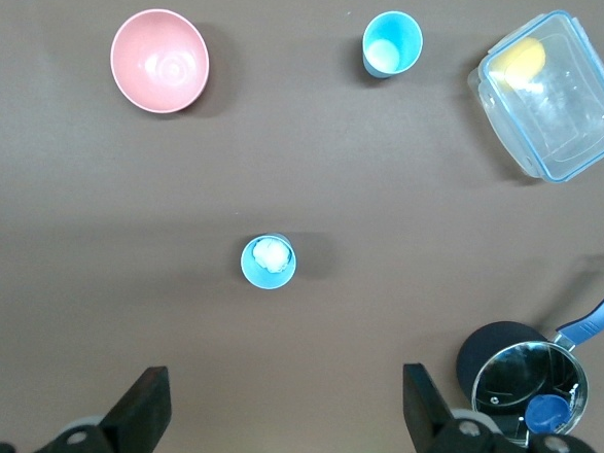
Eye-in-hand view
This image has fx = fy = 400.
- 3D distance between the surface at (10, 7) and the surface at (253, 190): 440 millimetres
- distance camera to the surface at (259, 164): 615 millimetres
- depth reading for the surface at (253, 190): 623 millimetres
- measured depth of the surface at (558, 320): 639 millimetres
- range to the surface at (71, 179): 631 millimetres
